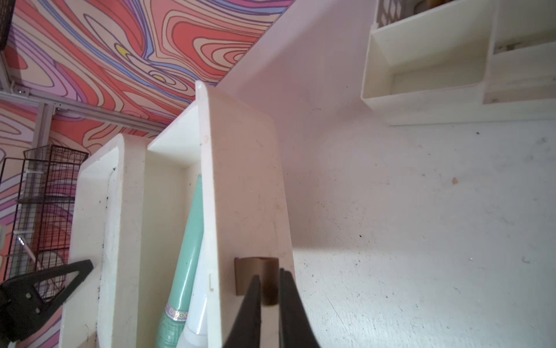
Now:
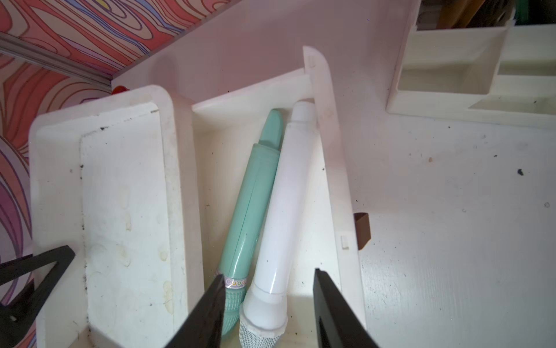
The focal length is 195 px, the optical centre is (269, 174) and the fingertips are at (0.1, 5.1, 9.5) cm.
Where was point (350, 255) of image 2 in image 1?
[214, 298]
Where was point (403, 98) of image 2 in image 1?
[381, 107]
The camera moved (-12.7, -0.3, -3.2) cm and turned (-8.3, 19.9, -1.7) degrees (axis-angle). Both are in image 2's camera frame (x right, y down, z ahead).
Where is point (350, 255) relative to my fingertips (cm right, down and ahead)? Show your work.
In image 1: (214, 298)
Lens distortion: small
With the camera's turn undone = (214, 298) rotated by (8.3, -19.9, 1.7) degrees = (134, 276)
Shift in x = 134 - 350 = -216 px
Pixels from centre = 134 - 269 = -135 px
Depth = (focal length · move right - pixels from centre · move ahead) / shift = (195 · (-12.7) - (-135) · (-3.2)) / (-216) = (-2476.5 - 432) / (-216) = -2908.5 / (-216) = 13.5 cm
Right of the camera ≈ 5.6 cm
Down from the camera ≈ 5.3 cm
Offset = (right, down, depth) - fingertips = (5.6, 5.3, 13.5) - (0.1, 5.1, 9.5) = (5.5, 0.2, 4.0) cm
Between the fingers? no
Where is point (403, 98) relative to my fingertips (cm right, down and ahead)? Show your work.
In image 1: (381, 107)
Lens distortion: small
With the camera's turn undone = (381, 107) rotated by (8.3, -19.9, 1.7) degrees = (309, 87)
Shift in x = 309 - 403 = -94 px
Pixels from centre = 309 - 269 = 40 px
Depth = (focal length · move right - pixels from centre · move ahead) / shift = (195 · (-12.7) - 40 · (-3.2)) / (-94) = (-2476.5 - (-128)) / (-94) = -2348.5 / (-94) = 25.0 cm
Right of the camera ≈ 17.3 cm
Down from the camera ≈ -9.0 cm
Offset = (right, down, depth) - fingertips = (17.3, -9.0, 25.0) - (0.1, 5.1, 9.5) = (17.2, -14.1, 15.5) cm
Between the fingers? no
